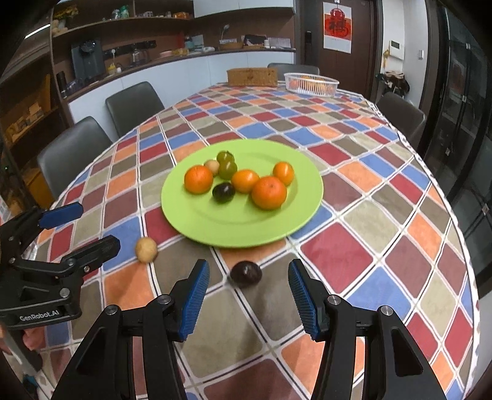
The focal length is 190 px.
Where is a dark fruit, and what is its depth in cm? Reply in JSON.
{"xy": [246, 273], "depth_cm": 16.0}
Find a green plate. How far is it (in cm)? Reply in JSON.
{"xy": [215, 222], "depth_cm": 21.5}
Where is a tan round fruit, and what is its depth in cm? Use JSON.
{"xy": [146, 249], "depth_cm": 17.9}
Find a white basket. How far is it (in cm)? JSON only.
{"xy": [311, 82], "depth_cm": 63.7}
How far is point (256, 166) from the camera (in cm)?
29.2
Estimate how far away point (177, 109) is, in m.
0.615
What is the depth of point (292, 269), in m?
0.112
